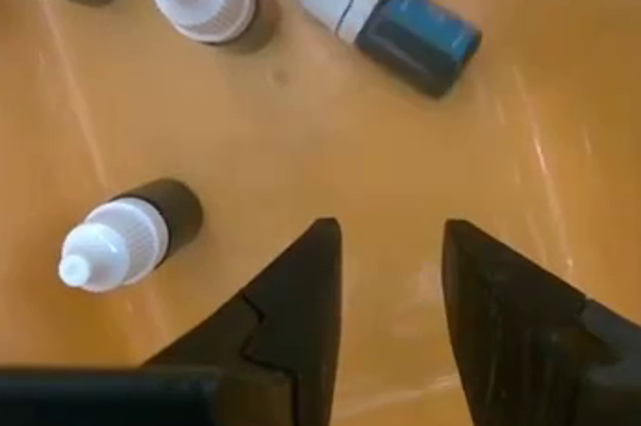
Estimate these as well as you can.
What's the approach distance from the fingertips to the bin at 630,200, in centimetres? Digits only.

1.3

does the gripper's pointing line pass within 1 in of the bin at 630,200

No

